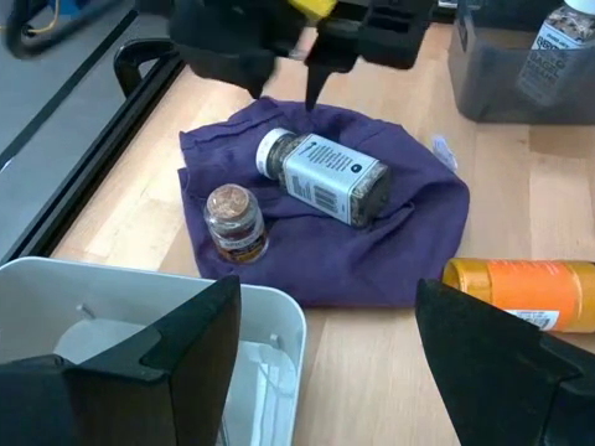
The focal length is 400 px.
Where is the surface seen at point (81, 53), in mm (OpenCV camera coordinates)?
(-1120, -875, 2031)

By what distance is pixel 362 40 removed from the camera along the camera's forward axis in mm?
217

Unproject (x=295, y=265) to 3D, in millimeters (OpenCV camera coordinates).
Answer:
(-2, 32, 297)

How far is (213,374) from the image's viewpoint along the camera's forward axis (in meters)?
0.08

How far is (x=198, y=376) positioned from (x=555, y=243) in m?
0.33

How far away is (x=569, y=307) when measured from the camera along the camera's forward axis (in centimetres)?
25.2

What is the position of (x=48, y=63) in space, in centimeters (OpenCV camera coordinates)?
(-127.1, -81.4, 199.7)

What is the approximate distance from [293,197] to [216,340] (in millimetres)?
261

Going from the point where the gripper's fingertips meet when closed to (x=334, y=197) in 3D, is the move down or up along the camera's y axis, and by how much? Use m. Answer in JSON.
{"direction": "up", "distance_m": 0.039}

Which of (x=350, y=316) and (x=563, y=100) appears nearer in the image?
(x=350, y=316)

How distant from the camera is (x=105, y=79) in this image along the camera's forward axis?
1.89m

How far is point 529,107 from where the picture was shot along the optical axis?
379 millimetres

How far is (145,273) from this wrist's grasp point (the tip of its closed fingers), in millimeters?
152

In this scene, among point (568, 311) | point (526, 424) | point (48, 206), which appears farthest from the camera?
point (48, 206)

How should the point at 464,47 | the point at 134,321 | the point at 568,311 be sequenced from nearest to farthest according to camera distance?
the point at 568,311 → the point at 134,321 → the point at 464,47

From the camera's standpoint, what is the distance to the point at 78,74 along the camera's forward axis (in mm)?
1922

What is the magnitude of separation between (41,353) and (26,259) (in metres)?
0.08

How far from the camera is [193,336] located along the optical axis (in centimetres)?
7.0

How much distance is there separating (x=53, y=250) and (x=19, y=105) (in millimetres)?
1918

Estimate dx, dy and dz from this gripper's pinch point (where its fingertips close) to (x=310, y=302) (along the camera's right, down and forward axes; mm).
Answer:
(3, 37, 180)

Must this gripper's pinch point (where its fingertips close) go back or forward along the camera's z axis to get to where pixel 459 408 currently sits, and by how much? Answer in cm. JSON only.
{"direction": "back", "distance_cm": 2.5}

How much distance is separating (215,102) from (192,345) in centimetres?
40.8

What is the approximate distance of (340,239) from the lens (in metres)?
0.30

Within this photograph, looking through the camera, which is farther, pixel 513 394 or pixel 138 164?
pixel 138 164

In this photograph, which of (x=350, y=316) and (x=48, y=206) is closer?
(x=350, y=316)

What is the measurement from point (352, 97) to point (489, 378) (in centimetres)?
39.5

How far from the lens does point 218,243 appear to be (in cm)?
29.6
